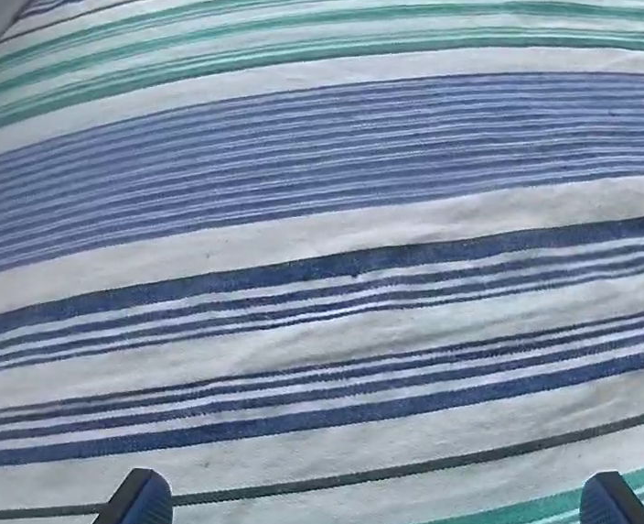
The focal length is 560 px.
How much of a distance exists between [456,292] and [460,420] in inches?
1.35

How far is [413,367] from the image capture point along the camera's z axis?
0.446 ft

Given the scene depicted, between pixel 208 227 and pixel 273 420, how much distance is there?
0.06 metres

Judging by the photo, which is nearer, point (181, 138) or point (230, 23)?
point (181, 138)

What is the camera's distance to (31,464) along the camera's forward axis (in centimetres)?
12.8

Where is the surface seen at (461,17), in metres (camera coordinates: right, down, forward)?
(0.052, -0.097, 0.203)

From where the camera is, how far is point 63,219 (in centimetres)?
16.6

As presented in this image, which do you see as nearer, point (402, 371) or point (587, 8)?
point (402, 371)

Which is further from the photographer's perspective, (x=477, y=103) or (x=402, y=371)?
(x=477, y=103)

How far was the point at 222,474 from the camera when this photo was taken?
0.12 metres

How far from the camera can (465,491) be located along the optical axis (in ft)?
0.39

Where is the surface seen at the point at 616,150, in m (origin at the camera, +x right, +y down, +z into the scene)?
(0.096, -0.039, 0.167)

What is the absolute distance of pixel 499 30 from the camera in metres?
0.20

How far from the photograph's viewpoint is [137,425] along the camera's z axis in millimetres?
133

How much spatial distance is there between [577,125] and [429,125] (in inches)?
2.02

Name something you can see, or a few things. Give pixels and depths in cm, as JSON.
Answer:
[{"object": "bedspread", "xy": [377, 174], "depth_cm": 16.6}]

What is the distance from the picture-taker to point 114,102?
190 mm

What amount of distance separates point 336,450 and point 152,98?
135 mm
